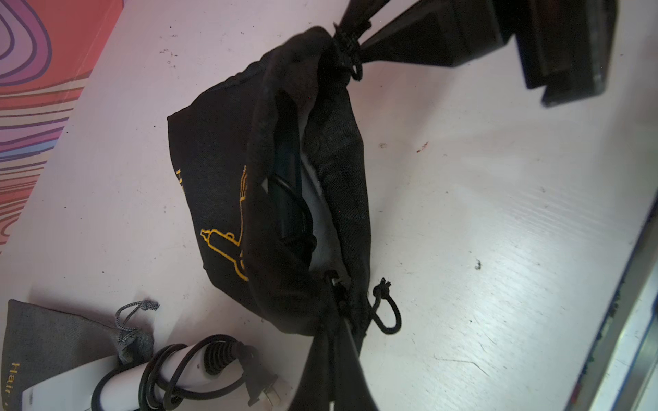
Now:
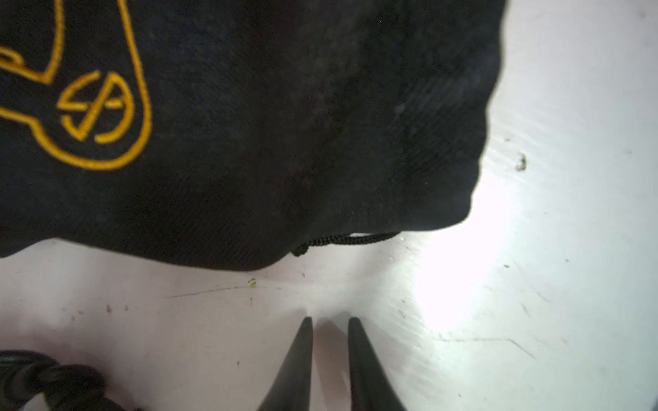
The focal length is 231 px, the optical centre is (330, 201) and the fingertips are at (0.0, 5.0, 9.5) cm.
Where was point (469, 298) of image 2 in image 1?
[450, 336]
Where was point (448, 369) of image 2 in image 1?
[438, 375]
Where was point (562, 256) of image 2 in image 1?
[502, 318]
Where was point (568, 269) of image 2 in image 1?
[506, 326]
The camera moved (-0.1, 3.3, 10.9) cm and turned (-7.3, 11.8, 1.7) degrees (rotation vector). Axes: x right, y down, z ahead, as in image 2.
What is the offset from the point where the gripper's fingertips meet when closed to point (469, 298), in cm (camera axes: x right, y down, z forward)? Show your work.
Same point in image 1: (450, 336)
Lens distortion: small
With the camera's turn undone = (450, 336) rotated by (7.3, -11.8, -1.7) degrees = (393, 288)
Shift in x = 393 - 469 = -76 px
Pixels from centre = 393 - 330 = 63 px
Depth = (focal length * move right - pixels from centre * move ahead) / shift = (231 * (-0.1) - 63 * 10.9) / (-76) = (-23.1 - 686.7) / (-76) = -709.8 / (-76) = 9.3 cm
Right of the camera ~ 5.6 cm
Down from the camera ~ 3.7 cm
From the fingertips = (right, down, depth) - fingertips = (5.6, 3.7, 9.3) - (0.0, 5.0, 9.5) = (5.6, -1.3, -0.2) cm
Between the fingers? no
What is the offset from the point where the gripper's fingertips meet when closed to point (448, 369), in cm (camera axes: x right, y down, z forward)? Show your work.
Same point in image 1: (438, 375)
Lens distortion: small
With the camera's turn undone = (438, 375) rotated by (7.3, -11.8, -1.7) degrees = (382, 321)
Shift in x = 382 - 448 = -66 px
Pixels from centre = 382 - 330 = 52 px
Depth = (focal length * move right - pixels from centre * move ahead) / shift = (231 * (-0.1) - 52 * 10.9) / (-66) = (-23.1 - 566.8) / (-66) = -589.9 / (-66) = 8.9 cm
Right of the camera ~ 4.6 cm
Down from the camera ~ 6.1 cm
From the fingertips = (right, down, depth) - fingertips = (4.6, 6.1, 8.9) - (0.0, 5.0, 9.5) = (4.6, 1.1, -0.6) cm
Between the fingers? maybe
